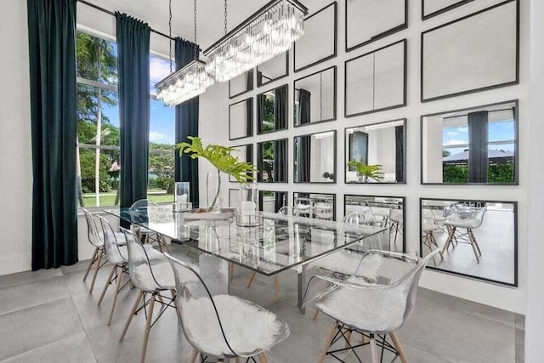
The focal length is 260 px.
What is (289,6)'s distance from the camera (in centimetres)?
198

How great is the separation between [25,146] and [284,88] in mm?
3276

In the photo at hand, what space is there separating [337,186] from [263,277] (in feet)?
4.53

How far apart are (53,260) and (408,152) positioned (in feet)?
13.8

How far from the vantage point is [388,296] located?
123 centimetres

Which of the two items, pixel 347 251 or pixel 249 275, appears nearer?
pixel 347 251

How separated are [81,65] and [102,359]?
3672 mm

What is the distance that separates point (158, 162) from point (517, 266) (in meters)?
4.50

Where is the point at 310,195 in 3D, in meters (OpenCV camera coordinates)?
(0.51, 0.19, 3.45)

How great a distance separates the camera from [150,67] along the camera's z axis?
13.2 ft

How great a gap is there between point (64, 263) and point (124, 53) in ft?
9.45

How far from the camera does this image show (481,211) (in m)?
2.21

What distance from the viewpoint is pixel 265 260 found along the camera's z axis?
1296 millimetres

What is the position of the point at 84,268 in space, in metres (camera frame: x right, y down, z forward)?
(-2.28, 1.05, 3.17)

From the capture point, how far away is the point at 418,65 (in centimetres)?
255

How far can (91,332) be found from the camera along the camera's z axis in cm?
186

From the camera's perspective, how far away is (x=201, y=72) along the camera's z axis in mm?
2816

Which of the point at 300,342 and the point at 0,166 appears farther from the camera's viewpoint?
the point at 0,166

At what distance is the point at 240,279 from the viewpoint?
2.87m

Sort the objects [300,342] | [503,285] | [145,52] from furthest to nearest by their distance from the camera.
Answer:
[145,52]
[503,285]
[300,342]

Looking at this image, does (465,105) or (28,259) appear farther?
(28,259)

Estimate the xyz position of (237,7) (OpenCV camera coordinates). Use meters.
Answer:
(-0.47, -2.38, 3.55)

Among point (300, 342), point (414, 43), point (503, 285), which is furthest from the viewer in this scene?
point (414, 43)
